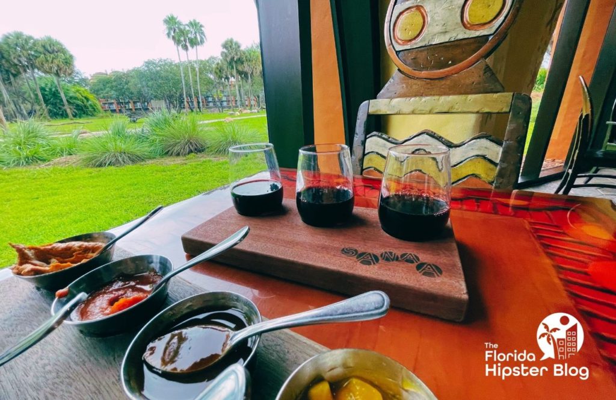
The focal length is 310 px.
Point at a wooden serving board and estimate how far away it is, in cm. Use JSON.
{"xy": [344, 258], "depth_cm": 25.7}
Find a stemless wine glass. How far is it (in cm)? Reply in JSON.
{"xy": [415, 191], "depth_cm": 28.7}
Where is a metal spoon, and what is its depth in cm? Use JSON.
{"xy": [227, 339], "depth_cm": 19.0}
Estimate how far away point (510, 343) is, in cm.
19.6
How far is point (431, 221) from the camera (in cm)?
26.8
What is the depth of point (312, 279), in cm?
25.3
